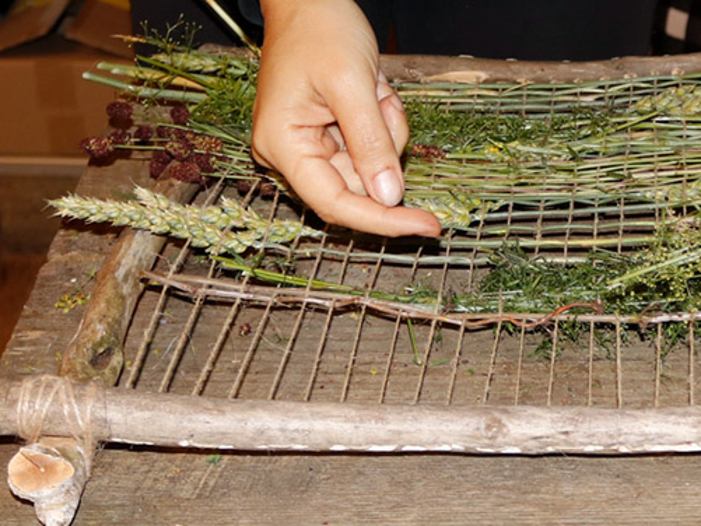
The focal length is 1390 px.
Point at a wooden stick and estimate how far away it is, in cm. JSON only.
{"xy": [115, 300], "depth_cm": 87.3}
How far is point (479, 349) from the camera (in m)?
0.889
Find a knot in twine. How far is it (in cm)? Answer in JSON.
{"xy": [67, 403], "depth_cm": 78.0}
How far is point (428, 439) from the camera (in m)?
0.774
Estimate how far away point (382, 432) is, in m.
0.772
